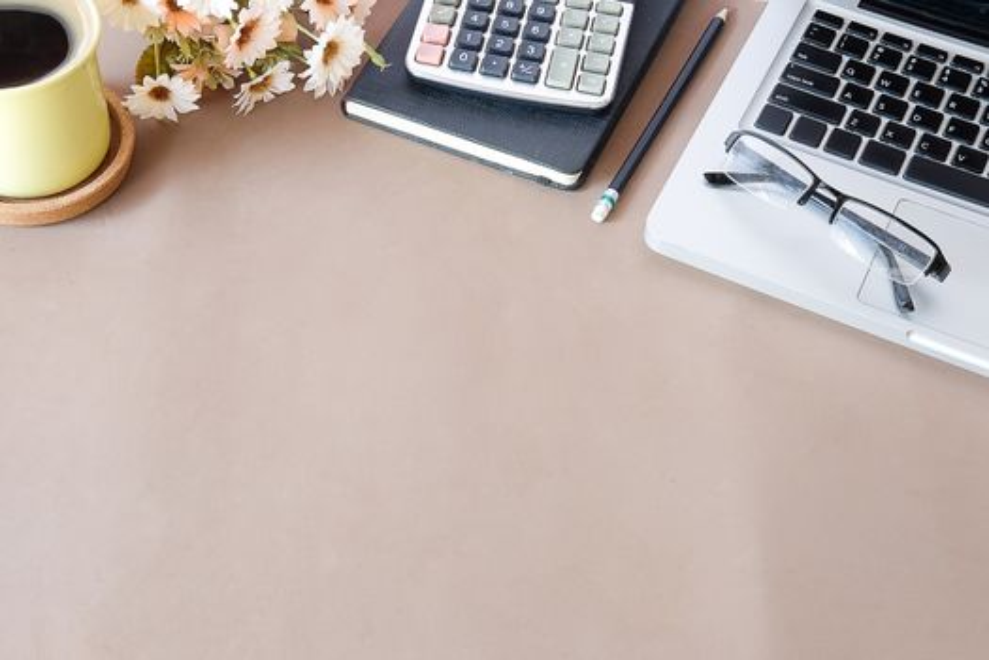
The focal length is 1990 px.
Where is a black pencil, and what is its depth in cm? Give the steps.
Location: (660, 117)
Opposite edges: (596, 221), (726, 8)
Size in pixels = sqrt((726 - 596)^2 + (221 - 8)^2) = 250 px
Physical size ≈ 13.8 cm
Depth = focal length * physical size / size in pixels = 1990 * 13.8 / 250 = 109.8 cm
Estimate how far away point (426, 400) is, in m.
1.026
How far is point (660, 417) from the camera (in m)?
1.024
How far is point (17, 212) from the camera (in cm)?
105.5
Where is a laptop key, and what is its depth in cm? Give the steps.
Location: (809, 104)
Opposite edges: (773, 91), (843, 115)
Size in pixels = sqrt((843 - 773)^2 + (115 - 91)^2) = 74 px
Physical size ≈ 4.1 cm
Depth = focal length * physical size / size in pixels = 1990 * 4.1 / 74 = 110.3 cm
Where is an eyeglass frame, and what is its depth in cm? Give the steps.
Location: (843, 198)
Opposite edges: (733, 131), (950, 268)
Size in pixels = sqrt((950 - 733)^2 + (268 - 131)^2) = 257 px
Physical size ≈ 13.4 cm
Depth = focal length * physical size / size in pixels = 1990 * 13.4 / 257 = 103.8 cm
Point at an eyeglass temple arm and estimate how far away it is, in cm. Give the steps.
Location: (829, 208)
Opposite edges: (705, 172), (942, 278)
Size in pixels = sqrt((942 - 705)^2 + (278 - 172)^2) = 260 px
Physical size ≈ 13.7 cm
Depth = focal length * physical size / size in pixels = 1990 * 13.7 / 260 = 104.9 cm
